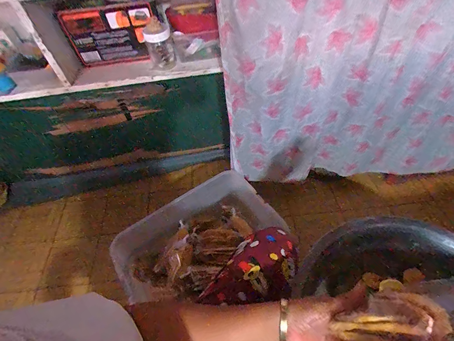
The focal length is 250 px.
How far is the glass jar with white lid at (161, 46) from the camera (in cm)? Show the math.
Opposite edges: (152, 16), (166, 69)
Actual size ≈ 15.8 cm
Size in pixels = √((166 - 152)² + (69 - 16)²) = 55 px
Depth = focal length × actual size / size in pixels = 250 × 15.8 / 55 = 71.8 cm
